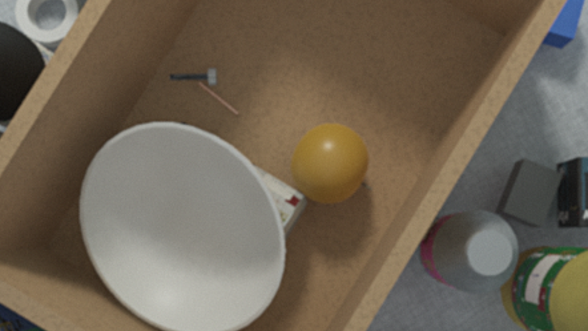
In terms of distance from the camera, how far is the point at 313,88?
0.687 m

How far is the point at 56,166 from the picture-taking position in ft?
1.974

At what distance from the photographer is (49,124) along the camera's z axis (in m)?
0.547

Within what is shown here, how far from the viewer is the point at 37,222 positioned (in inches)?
24.85

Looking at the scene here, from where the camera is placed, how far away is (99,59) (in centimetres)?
56.3

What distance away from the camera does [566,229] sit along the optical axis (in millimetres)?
670

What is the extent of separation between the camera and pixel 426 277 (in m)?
0.671

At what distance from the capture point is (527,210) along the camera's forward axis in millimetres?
640

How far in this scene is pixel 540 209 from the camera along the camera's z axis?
639 mm
